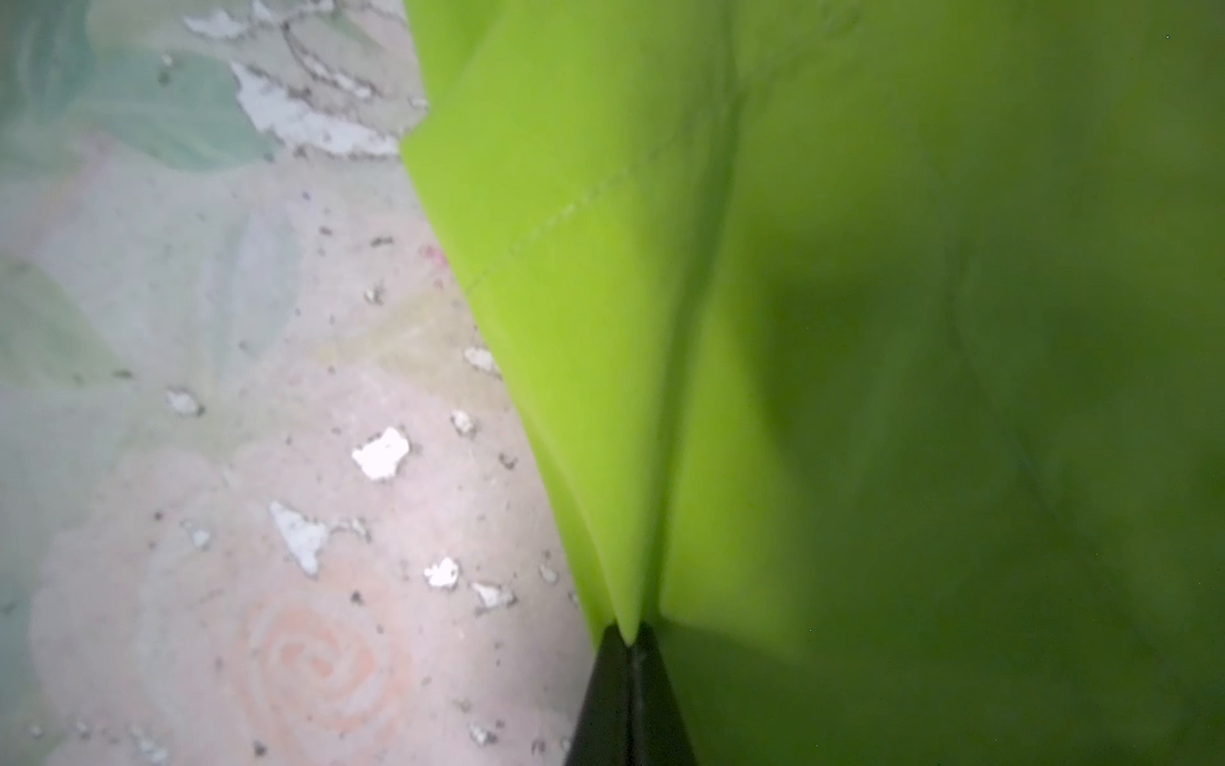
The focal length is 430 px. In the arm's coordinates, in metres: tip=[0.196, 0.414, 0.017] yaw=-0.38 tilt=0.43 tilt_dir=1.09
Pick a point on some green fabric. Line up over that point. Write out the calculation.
Green fabric: pixel (836, 243)
Spot straight below the gripper: (618, 639)
Gap right in the picture: about 0.047 m
Gap up in the picture: about 0.081 m
Picture right, in the arm's axes = (cos(yaw), sin(yaw)) = (cos(-0.38), sin(-0.38)) = (0.929, -0.371)
Picture up, in the arm's axes = (-sin(yaw), cos(yaw)) = (0.371, 0.929)
Move = gap right * picture right + gap up * picture up = 0.047 * (0.929, -0.371) + 0.081 * (0.371, 0.929) = (0.074, 0.058) m
Goal = tip + move = (0.196, 0.414) + (0.074, 0.058) = (0.270, 0.472) m
Distance to move = sqrt(0.074^2 + 0.058^2) = 0.094 m
Lined up before the move (within 0.02 m)? 0.094 >= 0.02, so no
